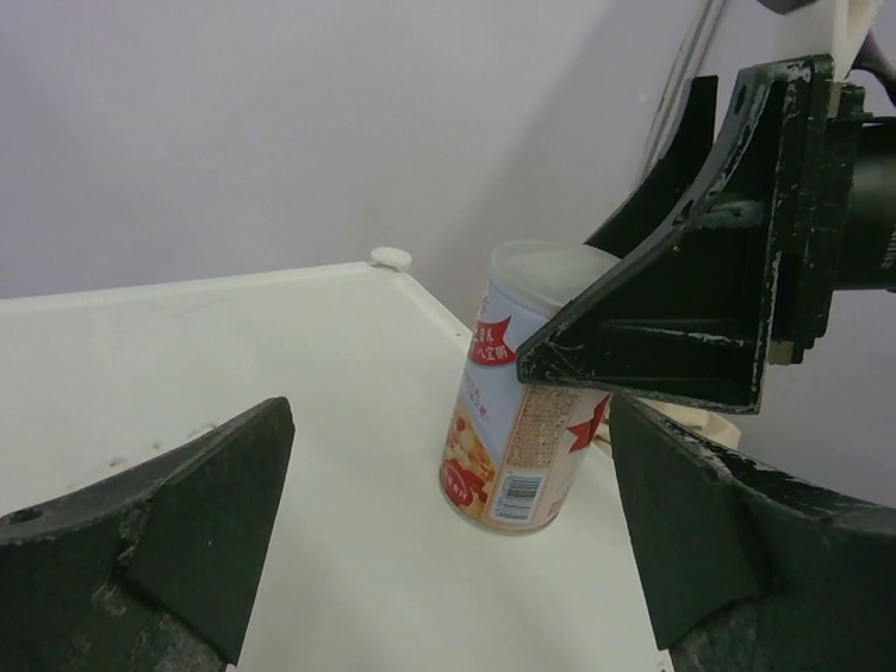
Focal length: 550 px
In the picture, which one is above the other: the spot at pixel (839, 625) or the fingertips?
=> In the picture, the fingertips are above the spot at pixel (839, 625).
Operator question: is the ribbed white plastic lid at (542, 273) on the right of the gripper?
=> Yes.
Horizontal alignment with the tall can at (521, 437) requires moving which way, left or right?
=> Right!
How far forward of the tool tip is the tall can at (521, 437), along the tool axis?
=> Approximately 2.8 cm.
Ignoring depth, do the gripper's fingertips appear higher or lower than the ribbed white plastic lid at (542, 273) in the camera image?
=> The gripper's fingertips are lower in the camera image.
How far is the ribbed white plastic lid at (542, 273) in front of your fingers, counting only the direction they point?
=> Around 7.0 cm forward.
